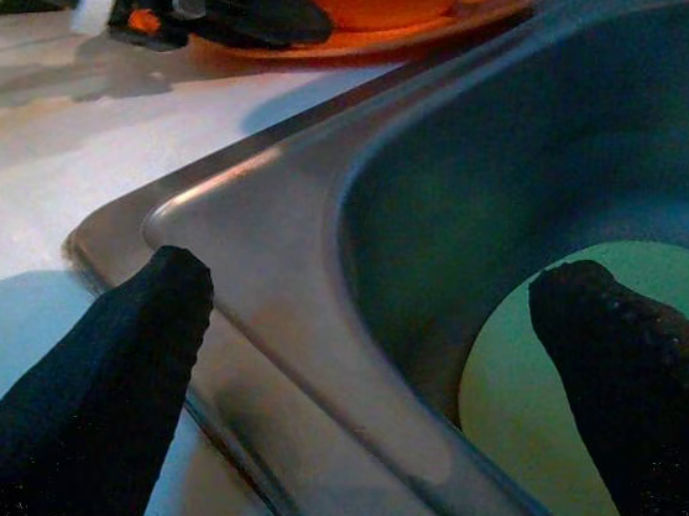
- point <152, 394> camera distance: 2.9 inches
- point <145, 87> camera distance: 9.2 inches
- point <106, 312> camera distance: 2.9 inches
